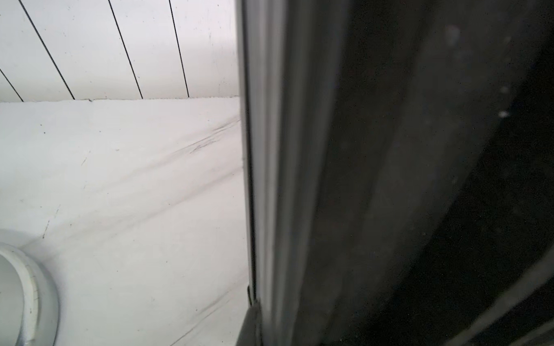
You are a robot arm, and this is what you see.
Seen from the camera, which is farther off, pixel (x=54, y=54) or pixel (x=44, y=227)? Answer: Pixel (x=54, y=54).
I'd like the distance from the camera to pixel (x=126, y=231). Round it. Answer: Approx. 23cm.
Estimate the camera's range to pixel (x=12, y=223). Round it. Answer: Approx. 22cm.
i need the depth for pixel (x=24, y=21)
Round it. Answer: Approx. 26cm.
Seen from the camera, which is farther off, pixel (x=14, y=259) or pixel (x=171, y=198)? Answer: Pixel (x=171, y=198).
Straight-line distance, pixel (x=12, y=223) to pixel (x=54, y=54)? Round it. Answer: Approx. 17cm.
